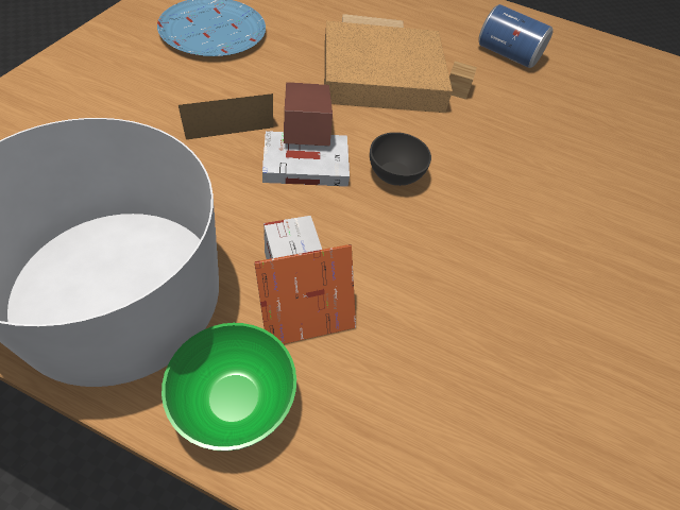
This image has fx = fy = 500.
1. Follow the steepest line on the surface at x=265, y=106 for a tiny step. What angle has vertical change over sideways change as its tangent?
90 degrees
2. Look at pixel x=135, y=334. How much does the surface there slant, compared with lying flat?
87 degrees
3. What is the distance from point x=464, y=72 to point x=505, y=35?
13.7 cm
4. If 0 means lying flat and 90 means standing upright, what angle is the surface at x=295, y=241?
0 degrees
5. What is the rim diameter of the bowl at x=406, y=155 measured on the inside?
8.1 cm
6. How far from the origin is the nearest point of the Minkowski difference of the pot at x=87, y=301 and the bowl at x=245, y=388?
1.1 cm
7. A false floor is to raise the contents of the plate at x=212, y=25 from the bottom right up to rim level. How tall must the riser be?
1.0 cm
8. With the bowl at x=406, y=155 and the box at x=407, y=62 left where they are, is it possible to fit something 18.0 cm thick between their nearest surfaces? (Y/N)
N
